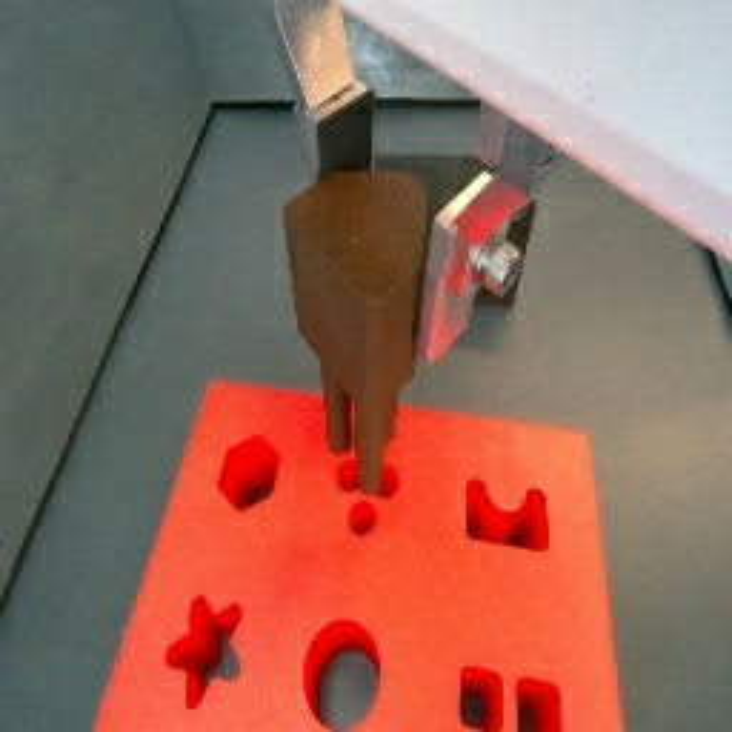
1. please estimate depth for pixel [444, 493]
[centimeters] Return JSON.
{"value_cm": 24.2}
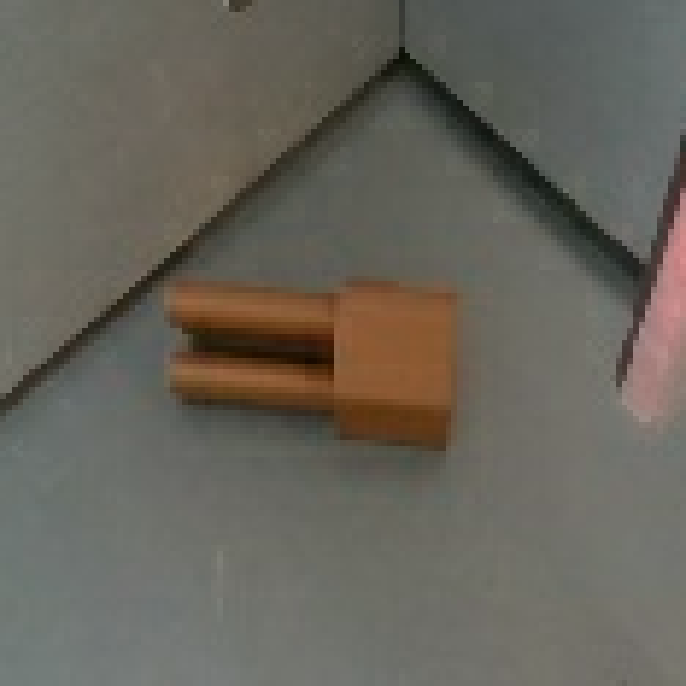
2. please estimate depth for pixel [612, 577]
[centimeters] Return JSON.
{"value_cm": 30.2}
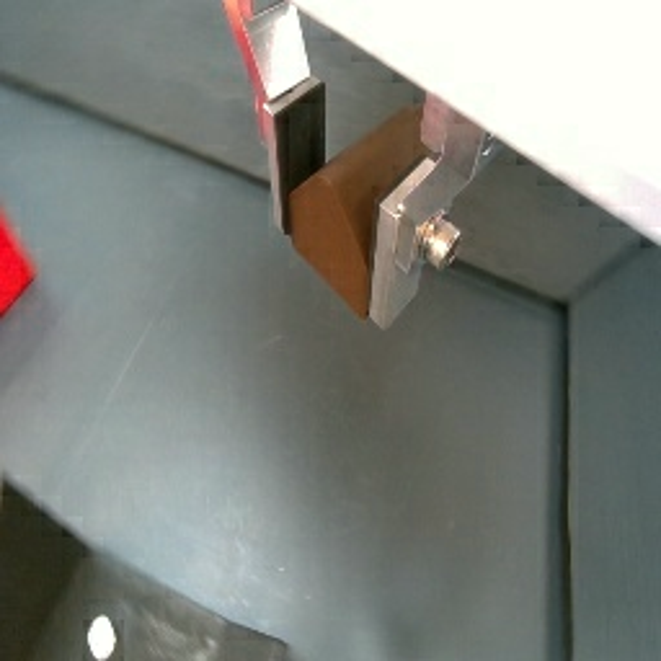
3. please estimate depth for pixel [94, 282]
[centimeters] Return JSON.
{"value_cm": 25.8}
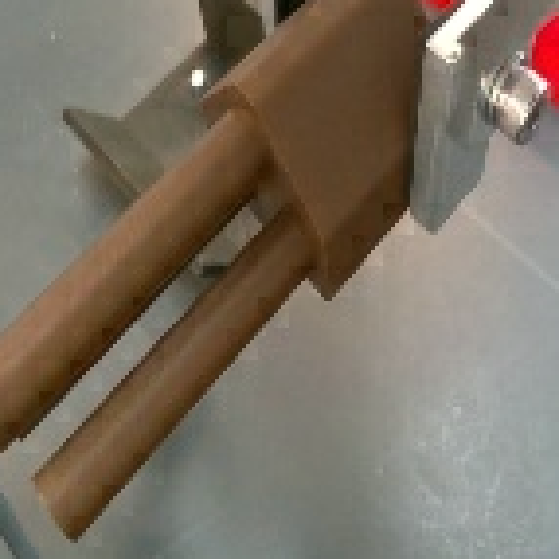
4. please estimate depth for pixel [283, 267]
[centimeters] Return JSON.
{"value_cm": 12.3}
